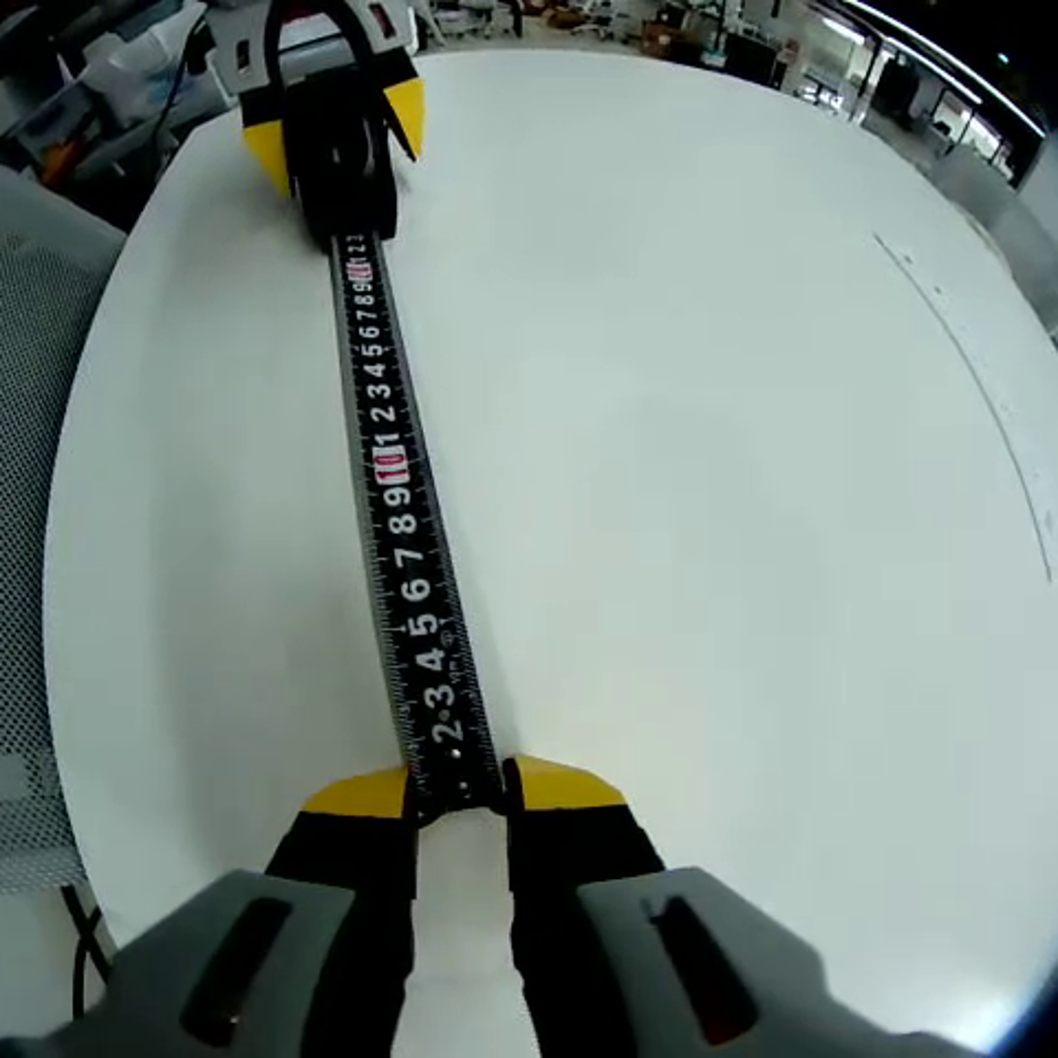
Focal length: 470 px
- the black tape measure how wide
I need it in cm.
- 2.3cm.
